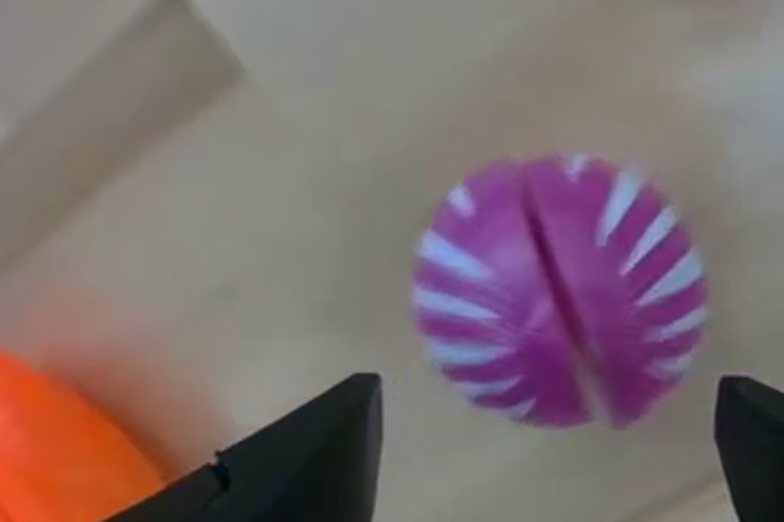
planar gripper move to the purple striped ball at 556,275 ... 0.002 m right, then 0.012 m up
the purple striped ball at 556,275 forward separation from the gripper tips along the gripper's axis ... 0.027 m
